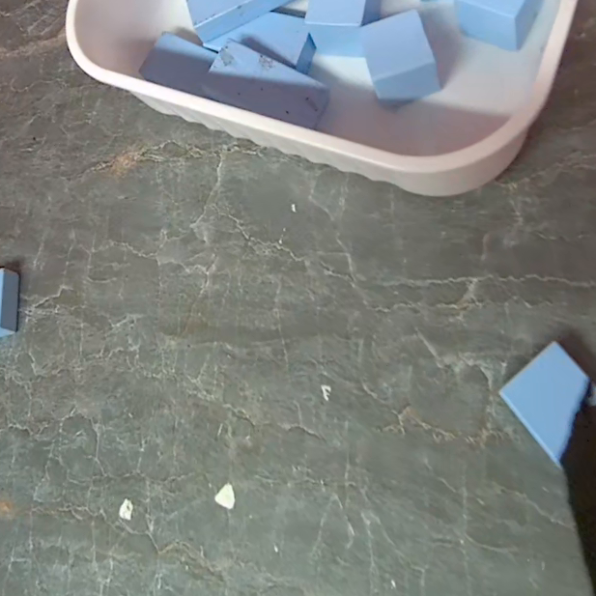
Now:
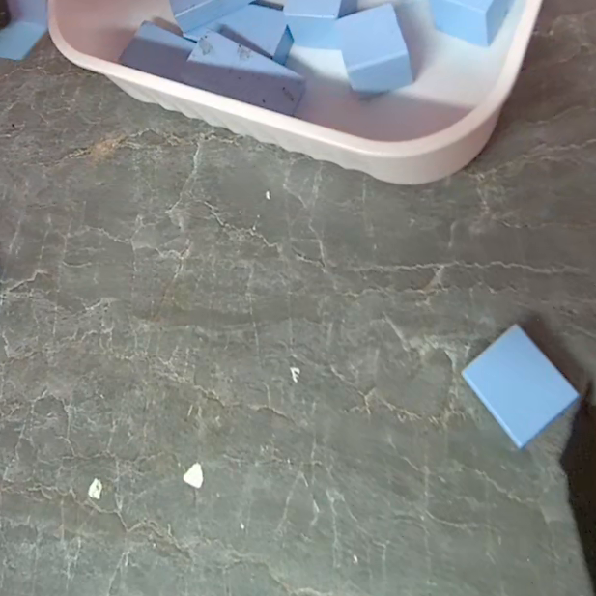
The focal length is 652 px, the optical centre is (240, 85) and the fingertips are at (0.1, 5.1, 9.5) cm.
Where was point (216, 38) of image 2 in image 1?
[237, 48]
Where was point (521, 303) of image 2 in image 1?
[558, 318]
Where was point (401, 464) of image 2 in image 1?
[438, 485]
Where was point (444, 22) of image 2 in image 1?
[472, 27]
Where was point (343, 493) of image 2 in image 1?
[378, 515]
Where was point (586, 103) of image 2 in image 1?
out of view
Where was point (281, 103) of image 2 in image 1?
[304, 114]
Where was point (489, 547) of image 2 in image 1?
[532, 572]
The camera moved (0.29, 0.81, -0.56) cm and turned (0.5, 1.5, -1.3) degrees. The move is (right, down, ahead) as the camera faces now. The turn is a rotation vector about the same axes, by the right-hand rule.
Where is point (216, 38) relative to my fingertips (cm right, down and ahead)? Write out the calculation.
In image 1: (237, 48)
Lens distortion: small
Without the rotation = (237, 48) rotated by (-0.5, -1.5, 1.3) degrees = (221, 53)
Parallax in y = 53 - 38 = 15 px
Pixels from centre = 53 - 85 = -32 px
Depth = (focal length * move down - pixels from centre * move ahead) / parallax = (652 * 0.81 - (-32) * (-0.56)) / 15 = (528.12 - 17.92) / 15 = 510.2 / 15 = 34.0 cm
Right of the camera ~ -1.2 cm
Down from the camera ~ -2.3 cm
Offset = (right, down, depth) - fingertips = (-1.2, -2.3, 34.0) - (0.1, 5.1, 9.5) = (-1.3, -7.4, 24.5) cm
Between the fingers? no
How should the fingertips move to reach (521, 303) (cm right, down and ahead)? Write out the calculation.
In image 1: (558, 318)
Lens distortion: small
Without the rotation = (558, 318) rotated by (-0.5, -1.5, 1.3) degrees = (533, 328)
Parallax in y = 328 - 303 = 25 px
Pixels from centre = 328 - 85 = 243 px
Depth = (focal length * move down - pixels from centre * move ahead) / parallax = (652 * 0.81 - 243 * (-0.56)) / 25 = (528.12 - (-136.08)) / 25 = 664.2 / 25 = 26.6 cm
Right of the camera ~ 11.5 cm
Down from the camera ~ 8.3 cm
Offset = (right, down, depth) - fingertips = (11.5, 8.3, 26.6) - (0.1, 5.1, 9.5) = (11.4, 3.2, 17.1) cm
Between the fingers? no
